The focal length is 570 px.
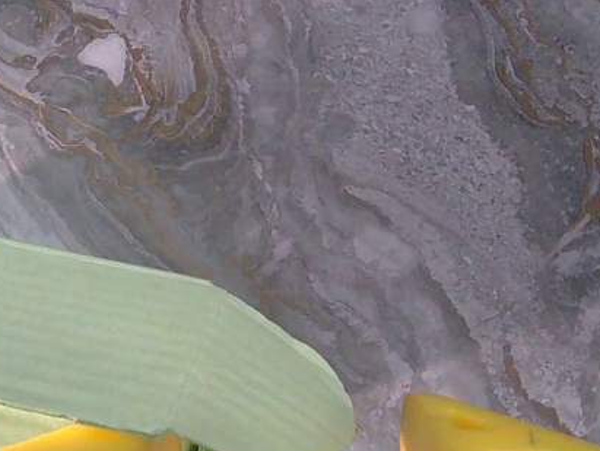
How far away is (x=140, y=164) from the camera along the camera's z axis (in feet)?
0.718

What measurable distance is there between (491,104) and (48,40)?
178 millimetres

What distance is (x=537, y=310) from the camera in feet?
0.686

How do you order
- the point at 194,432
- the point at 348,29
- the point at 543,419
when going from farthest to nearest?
the point at 348,29 > the point at 543,419 > the point at 194,432

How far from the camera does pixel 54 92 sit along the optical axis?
0.223 m

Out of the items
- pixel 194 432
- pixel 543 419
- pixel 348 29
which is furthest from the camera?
pixel 348 29

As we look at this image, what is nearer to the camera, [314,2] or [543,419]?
[543,419]

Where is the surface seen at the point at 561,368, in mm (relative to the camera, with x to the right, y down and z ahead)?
(93, 51, 206)

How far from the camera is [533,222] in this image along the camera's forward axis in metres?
0.213

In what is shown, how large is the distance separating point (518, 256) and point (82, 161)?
170 mm

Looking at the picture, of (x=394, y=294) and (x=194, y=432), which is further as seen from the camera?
(x=394, y=294)

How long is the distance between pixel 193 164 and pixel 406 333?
102 millimetres

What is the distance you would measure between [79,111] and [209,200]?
64 mm

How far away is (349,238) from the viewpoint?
0.701 feet

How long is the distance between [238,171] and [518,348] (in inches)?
4.78

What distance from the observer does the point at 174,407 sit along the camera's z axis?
88mm

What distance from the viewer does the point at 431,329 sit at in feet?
0.686

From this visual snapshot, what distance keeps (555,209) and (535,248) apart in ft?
0.056

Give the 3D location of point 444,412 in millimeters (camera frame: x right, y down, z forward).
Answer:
(21, 27, 85)

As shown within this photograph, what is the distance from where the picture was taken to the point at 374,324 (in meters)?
0.210

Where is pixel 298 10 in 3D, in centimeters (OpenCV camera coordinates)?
(-0.1, -8.6, 22.6)

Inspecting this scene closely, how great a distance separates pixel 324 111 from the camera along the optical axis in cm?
22.0

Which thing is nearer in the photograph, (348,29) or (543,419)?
(543,419)
